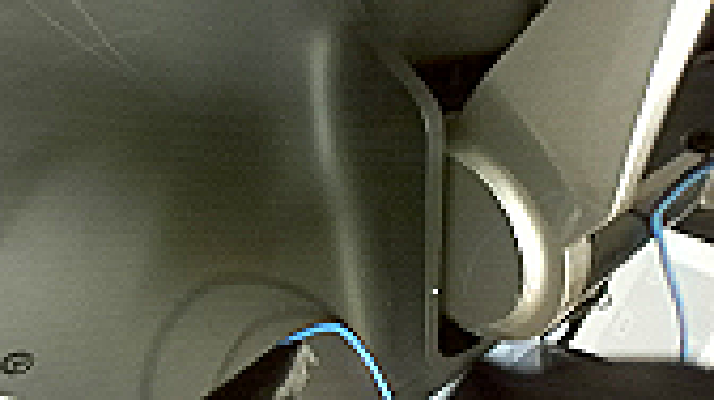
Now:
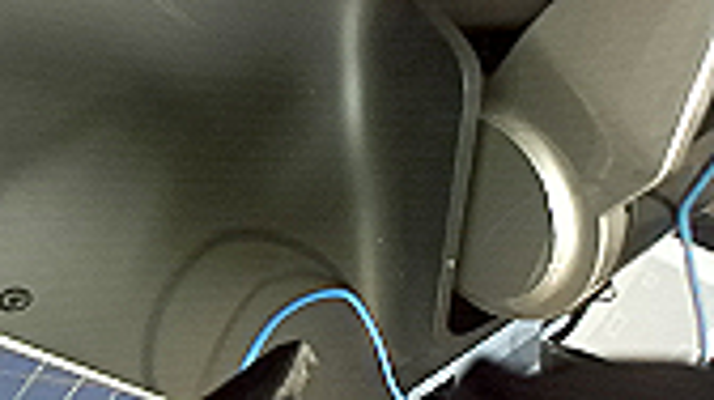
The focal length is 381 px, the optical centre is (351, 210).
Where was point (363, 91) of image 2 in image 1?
[335, 136]
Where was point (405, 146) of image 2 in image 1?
[380, 185]
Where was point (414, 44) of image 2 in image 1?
[378, 92]
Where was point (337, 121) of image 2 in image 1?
[313, 166]
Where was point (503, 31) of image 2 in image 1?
[472, 60]
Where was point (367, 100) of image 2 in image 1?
[340, 144]
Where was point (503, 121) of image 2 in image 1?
[468, 157]
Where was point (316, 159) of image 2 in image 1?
[296, 203]
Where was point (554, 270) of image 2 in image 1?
[528, 295]
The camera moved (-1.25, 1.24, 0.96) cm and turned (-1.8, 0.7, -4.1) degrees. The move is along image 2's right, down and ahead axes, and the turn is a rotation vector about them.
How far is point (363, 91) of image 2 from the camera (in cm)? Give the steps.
Match in image 1: (335, 136)
Lens distortion: small
Without the rotation = (335, 136) rotated by (1.8, -0.7, 4.1) degrees = (336, 122)
Parallax in y = 122 - 91 = 31 px
Pixels from centre = 122 - 210 = -88 px
Depth = (focal length * move down - pixels from centre * move ahead) / parallax = (381 * 1.24 - (-88) * 0.96) / 31 = (472.44 - (-84.48)) / 31 = 556.92 / 31 = 18.0 cm
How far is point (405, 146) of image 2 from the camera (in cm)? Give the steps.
Match in image 1: (380, 185)
Lens distortion: small
Without the rotation = (380, 185) rotated by (1.8, -0.7, 4.1) degrees = (378, 175)
Parallax in y = 175 - 146 = 29 px
Pixels from centre = 175 - 210 = -35 px
Depth = (focal length * move down - pixels from centre * move ahead) / parallax = (381 * 1.24 - (-35) * 0.96) / 29 = (472.44 - (-33.6)) / 29 = 506.04 / 29 = 17.4 cm
